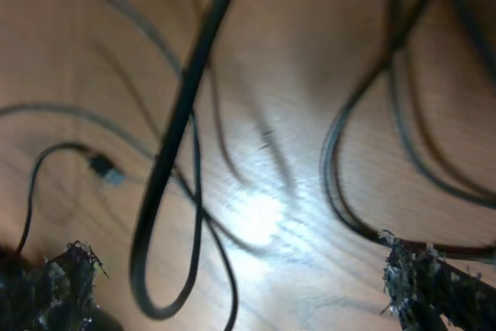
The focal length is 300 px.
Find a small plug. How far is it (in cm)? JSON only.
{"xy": [103, 166], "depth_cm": 26.4}
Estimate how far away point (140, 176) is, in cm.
25.1
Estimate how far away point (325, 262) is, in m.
0.205
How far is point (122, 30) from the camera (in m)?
0.219
